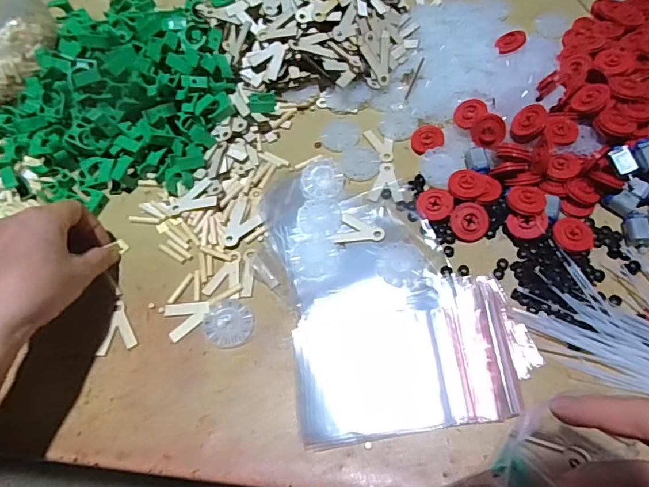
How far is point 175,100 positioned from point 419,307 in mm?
299

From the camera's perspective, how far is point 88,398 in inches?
13.97

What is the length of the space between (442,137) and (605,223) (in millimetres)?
166

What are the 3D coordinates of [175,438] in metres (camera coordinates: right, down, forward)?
(-0.105, 0.140, 0.331)

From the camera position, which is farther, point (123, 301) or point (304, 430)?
point (123, 301)

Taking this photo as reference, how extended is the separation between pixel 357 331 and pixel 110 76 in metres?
0.330

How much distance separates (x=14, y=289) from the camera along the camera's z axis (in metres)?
0.301

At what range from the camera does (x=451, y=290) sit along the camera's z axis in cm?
34.9

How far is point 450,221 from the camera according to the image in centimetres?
37.9

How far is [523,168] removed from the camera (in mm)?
379

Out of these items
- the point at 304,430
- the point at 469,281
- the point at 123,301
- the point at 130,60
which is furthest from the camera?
the point at 130,60

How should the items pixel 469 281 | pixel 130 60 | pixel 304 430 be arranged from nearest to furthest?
pixel 304 430 < pixel 469 281 < pixel 130 60

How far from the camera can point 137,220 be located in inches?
16.82

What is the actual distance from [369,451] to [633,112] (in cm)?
36.1

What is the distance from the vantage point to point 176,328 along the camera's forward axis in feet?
1.217

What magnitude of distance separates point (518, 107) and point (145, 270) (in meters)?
0.367

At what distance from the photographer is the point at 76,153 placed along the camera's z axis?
45.7 centimetres

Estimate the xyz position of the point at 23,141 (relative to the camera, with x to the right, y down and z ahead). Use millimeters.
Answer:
(-291, -100, 465)

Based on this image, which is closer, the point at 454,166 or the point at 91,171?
the point at 454,166

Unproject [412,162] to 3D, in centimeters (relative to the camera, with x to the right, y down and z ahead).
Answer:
(8.5, -7.7, 41.8)

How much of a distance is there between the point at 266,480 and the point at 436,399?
13.0 cm

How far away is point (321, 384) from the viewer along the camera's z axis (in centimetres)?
32.9

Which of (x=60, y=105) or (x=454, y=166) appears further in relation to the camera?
(x=60, y=105)
